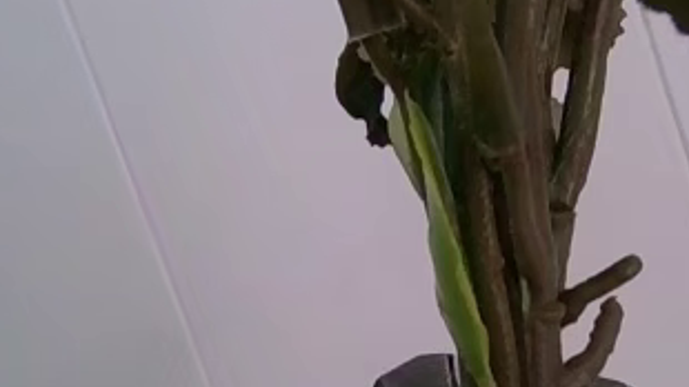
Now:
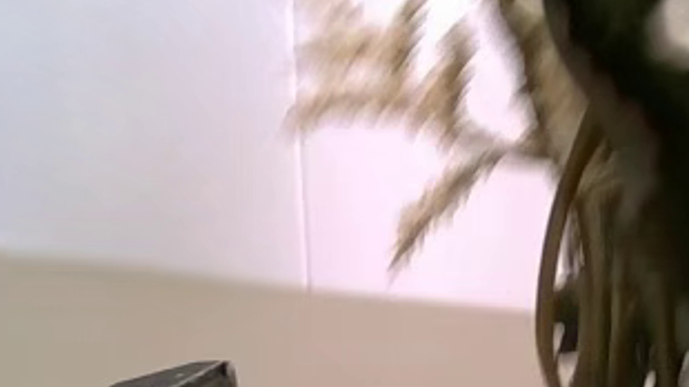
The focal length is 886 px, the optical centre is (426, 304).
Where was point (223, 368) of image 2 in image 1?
on the gripper
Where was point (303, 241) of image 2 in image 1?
out of view
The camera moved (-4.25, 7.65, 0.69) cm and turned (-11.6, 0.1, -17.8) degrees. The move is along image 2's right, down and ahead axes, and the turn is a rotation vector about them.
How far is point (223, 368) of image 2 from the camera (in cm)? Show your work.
In image 1: it moves with the camera, so can't triangulate
Depth by eye ≈ 10.5 cm
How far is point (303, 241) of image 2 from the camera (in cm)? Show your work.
In image 1: out of view, so can't triangulate
Depth by eye ≈ 73.1 cm
